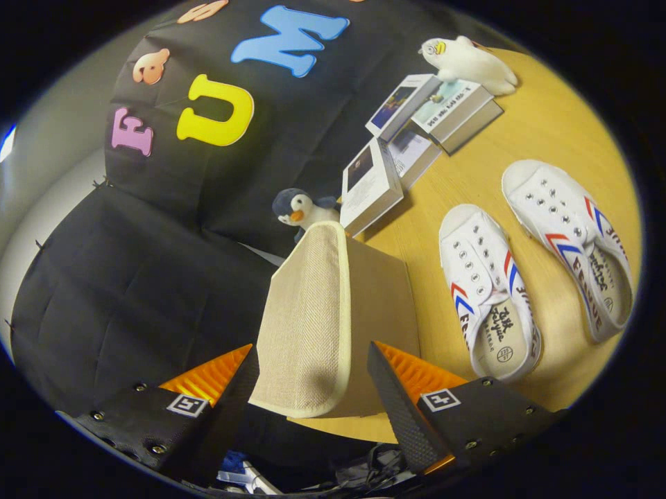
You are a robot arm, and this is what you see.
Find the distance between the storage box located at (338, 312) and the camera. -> Somewhere near 21.4 cm.
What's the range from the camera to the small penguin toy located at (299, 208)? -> Maybe 54.1 cm.
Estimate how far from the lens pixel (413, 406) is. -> It's roughly 6.7 cm from the lens.
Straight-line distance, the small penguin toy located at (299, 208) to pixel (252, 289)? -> 61.2 cm or so.
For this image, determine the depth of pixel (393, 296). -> That's 28.5 cm.
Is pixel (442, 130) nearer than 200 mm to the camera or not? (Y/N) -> N
